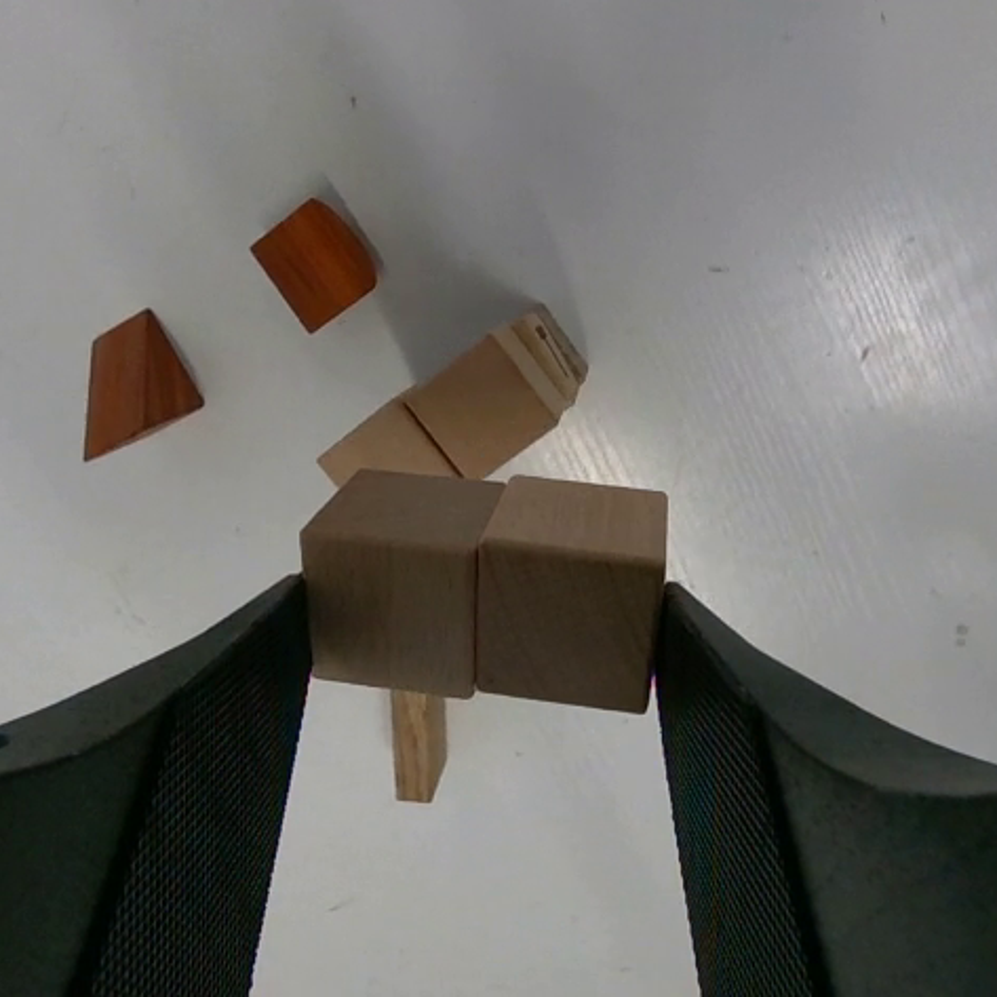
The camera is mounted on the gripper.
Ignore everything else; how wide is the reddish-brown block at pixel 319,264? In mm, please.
32
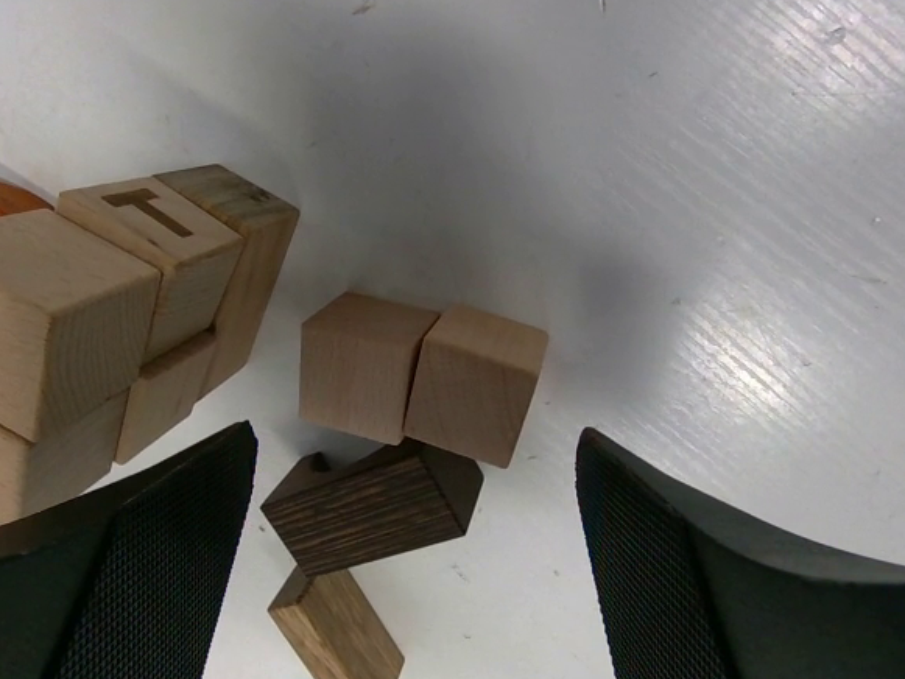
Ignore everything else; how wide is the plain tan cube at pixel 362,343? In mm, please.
30
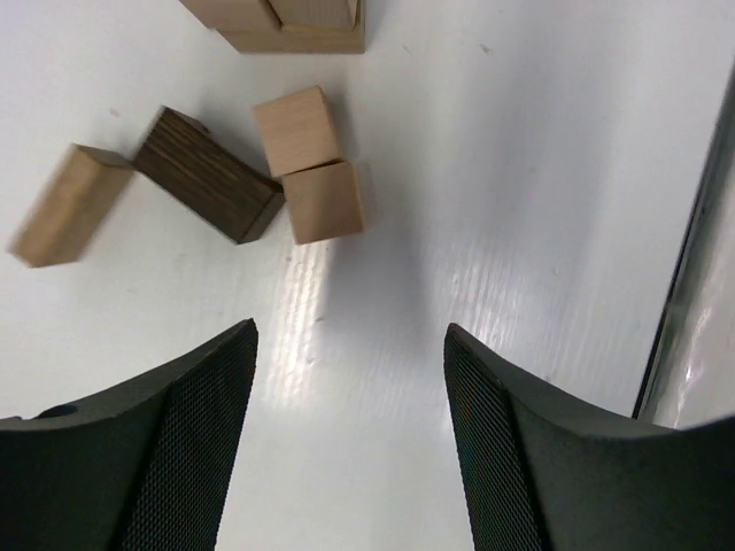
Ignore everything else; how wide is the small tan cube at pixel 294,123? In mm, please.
30
